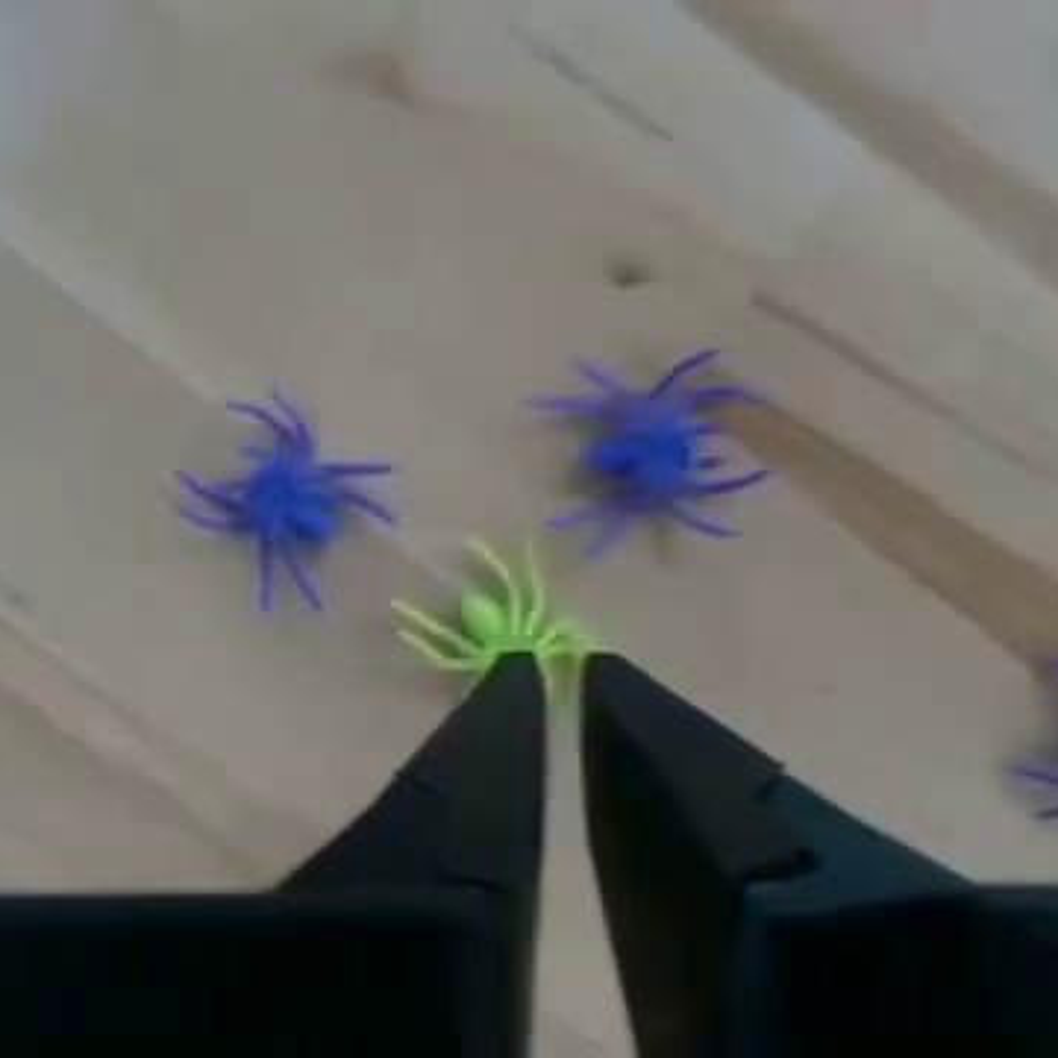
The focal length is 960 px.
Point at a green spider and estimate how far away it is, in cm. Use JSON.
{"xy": [504, 627], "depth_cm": 14.8}
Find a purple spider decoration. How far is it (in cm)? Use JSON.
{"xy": [274, 504], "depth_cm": 14.9}
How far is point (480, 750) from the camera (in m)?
0.079
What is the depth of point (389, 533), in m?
0.149
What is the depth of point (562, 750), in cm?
15.1
